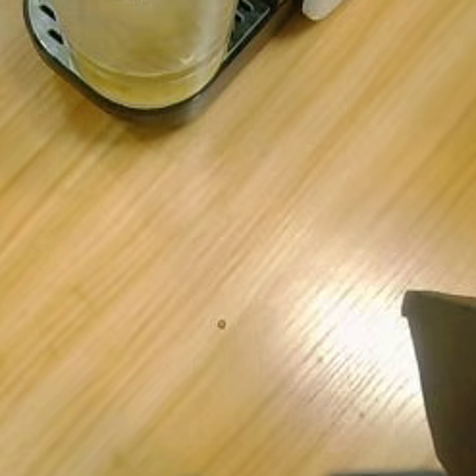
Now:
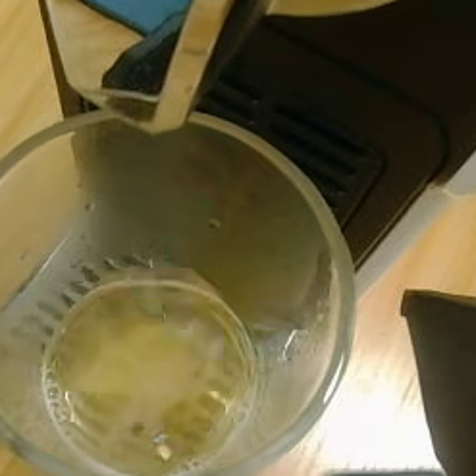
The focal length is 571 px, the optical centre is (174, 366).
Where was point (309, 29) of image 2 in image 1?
out of view
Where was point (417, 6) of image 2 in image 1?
out of view
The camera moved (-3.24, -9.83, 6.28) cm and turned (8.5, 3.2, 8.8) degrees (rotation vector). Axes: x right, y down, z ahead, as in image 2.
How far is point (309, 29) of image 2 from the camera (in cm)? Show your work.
Same point in image 1: out of view, so can't triangulate
Estimated depth: about 9.4 cm
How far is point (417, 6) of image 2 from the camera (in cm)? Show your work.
Same point in image 1: out of view, so can't triangulate
Estimated depth: about 8.4 cm
